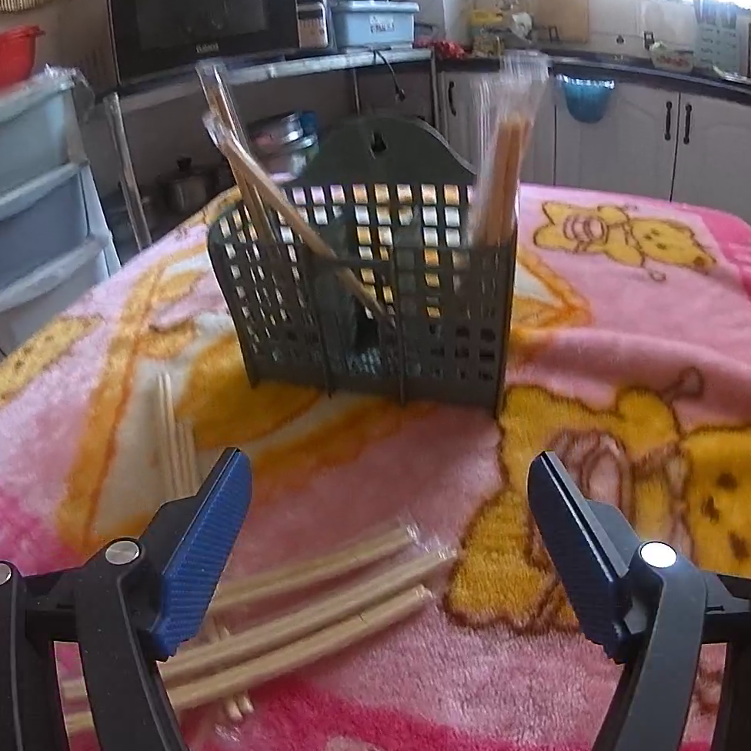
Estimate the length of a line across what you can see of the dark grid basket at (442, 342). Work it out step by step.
Physical span ~ 13.6 cm
Edges: (346, 389), (371, 180)
Apparent span = sqrt((371 - 346)**2 + (389 - 180)**2) = 210 px
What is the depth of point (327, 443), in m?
0.271
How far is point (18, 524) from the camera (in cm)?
21.7
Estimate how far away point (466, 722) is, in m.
0.136
